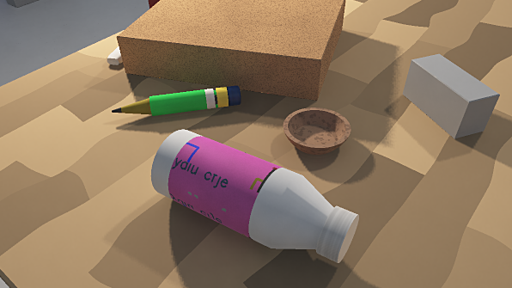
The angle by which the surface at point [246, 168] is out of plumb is 86 deg.
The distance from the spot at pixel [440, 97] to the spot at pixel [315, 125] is 10.2 cm.
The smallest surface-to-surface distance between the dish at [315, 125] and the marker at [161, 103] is 5.3 cm.
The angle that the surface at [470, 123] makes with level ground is 90 deg.
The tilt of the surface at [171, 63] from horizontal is 90 deg.
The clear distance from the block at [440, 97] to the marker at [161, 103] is 15.1 cm.
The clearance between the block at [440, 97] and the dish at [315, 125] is 7.8 cm.
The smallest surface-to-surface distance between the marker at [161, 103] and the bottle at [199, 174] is 7.4 cm.
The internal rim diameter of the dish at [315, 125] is 4.6 cm.
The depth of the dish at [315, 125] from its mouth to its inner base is 1.1 cm.
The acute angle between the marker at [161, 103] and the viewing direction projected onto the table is 79 deg.
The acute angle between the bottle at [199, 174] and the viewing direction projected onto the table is 58 deg.
